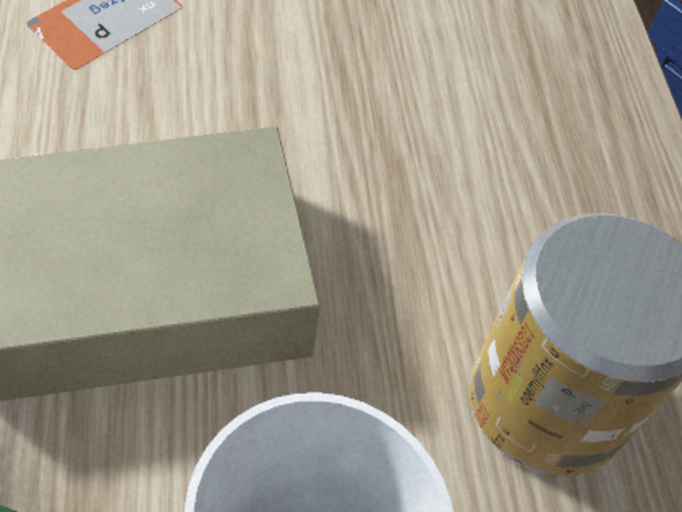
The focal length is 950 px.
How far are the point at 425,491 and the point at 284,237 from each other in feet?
0.479

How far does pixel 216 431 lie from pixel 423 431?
97mm

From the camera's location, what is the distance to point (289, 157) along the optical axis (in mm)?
535

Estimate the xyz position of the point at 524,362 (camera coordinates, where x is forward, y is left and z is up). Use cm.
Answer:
(39.2, -7.2, -4.2)

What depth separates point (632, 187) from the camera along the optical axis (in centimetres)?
54.6

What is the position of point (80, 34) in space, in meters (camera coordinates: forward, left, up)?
(0.571, 0.162, 0.138)

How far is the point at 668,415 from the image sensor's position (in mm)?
474

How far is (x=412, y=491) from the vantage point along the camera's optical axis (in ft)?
1.162

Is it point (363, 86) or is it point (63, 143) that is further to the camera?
point (363, 86)

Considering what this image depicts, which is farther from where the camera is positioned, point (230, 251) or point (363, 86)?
point (363, 86)

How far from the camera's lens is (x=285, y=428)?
359mm

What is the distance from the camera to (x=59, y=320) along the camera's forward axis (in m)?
0.409

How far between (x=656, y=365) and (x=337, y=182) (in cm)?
21.9

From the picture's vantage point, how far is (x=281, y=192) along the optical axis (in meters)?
0.457

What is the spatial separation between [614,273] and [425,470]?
0.110m

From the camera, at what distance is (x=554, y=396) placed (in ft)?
1.277
